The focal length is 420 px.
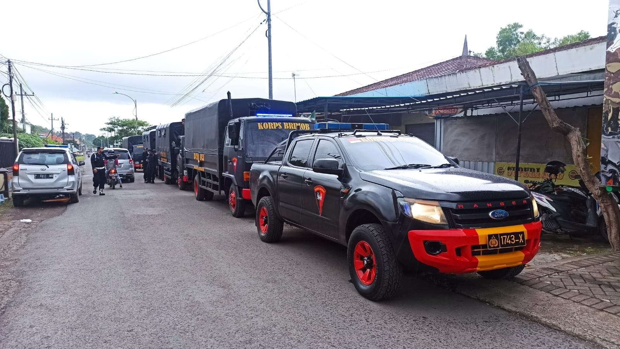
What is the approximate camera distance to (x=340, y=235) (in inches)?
201

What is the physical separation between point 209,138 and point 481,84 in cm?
901

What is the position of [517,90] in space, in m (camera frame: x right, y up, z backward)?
(5.08, 2.06, -10.36)

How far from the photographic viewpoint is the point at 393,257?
13.9 feet

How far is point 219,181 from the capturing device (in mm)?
11023

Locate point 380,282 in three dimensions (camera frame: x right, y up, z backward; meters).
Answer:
(0.72, -1.09, -4.28)

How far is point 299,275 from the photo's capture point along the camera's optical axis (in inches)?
215

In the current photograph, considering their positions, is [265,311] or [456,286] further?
[456,286]

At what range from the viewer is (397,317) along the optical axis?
13.5 feet

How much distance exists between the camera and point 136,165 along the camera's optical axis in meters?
30.0

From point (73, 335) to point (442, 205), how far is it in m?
3.51

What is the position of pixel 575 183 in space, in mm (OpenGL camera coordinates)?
(7115, -229, -11344)

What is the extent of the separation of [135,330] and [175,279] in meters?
1.46

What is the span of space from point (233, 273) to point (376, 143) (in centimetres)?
254

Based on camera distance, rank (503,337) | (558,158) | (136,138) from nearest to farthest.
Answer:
1. (503,337)
2. (558,158)
3. (136,138)

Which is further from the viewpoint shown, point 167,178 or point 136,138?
point 136,138

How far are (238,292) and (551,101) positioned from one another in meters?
10.9

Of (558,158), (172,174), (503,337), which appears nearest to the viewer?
(503,337)

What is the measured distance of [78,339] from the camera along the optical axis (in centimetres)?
364

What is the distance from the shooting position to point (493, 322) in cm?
400

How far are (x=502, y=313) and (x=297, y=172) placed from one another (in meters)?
3.25

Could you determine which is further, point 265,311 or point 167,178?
point 167,178

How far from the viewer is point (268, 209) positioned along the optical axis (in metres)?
7.04
